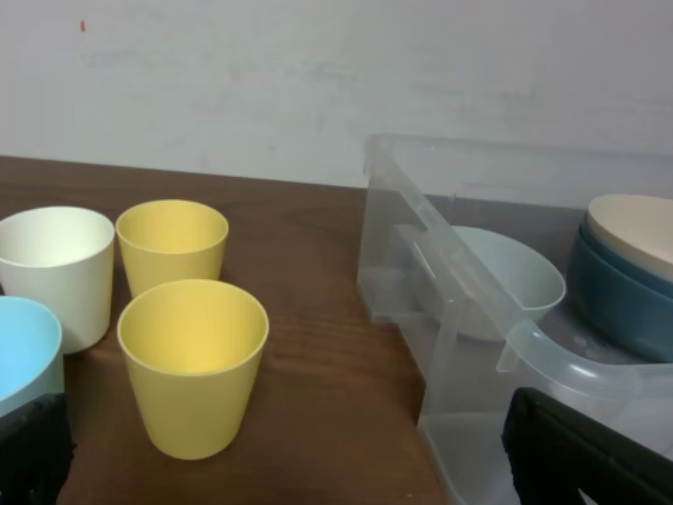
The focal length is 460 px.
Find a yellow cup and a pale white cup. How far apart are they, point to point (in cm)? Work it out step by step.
Yellow cup: at (194, 324), depth ≈ 27.3 cm
Pale white cup: at (49, 243), depth ≈ 32.5 cm
Offset in the image plane ≈ 12.4 cm
Depth offset = 32.5 - 27.3 = 5.2 cm
Distance = √(offset in the image plane² + depth offset²) = √(12.4² + 5.2²) = 13.4 cm
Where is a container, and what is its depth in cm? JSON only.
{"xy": [515, 190], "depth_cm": 40.2}
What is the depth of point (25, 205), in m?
0.484
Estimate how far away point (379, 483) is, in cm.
26.1
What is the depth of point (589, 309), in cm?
38.1
